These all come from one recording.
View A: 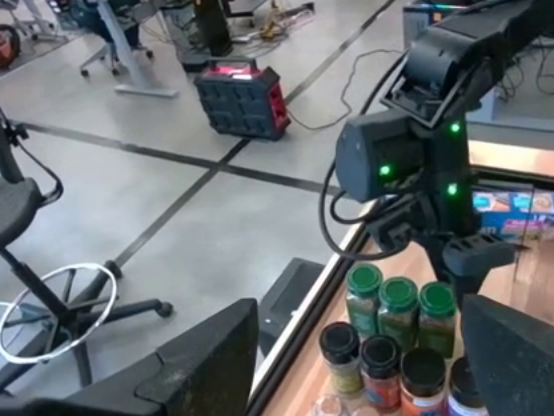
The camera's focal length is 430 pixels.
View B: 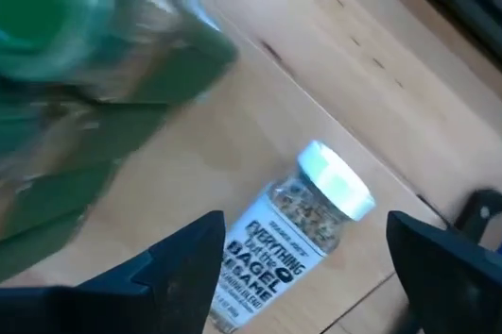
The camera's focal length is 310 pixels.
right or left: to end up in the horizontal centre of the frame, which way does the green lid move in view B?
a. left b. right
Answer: b
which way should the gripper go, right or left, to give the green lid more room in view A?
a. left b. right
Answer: a
